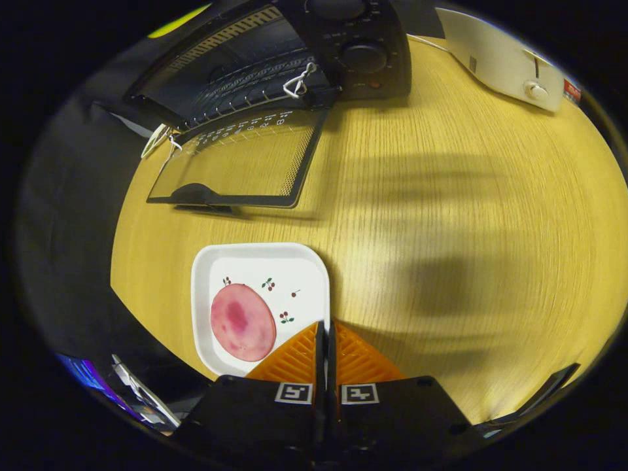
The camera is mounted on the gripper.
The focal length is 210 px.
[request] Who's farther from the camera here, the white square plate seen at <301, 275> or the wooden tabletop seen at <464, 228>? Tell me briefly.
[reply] The white square plate is the farther one.
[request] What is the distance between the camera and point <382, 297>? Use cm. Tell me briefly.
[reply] I'd say 14.5 centimeters.
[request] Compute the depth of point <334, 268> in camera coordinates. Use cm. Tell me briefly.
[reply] Roughly 16.4 centimeters.
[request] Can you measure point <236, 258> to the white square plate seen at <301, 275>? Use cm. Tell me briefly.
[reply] Close to 7.1 centimeters.
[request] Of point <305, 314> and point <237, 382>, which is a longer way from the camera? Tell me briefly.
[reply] Point <305, 314> is further.
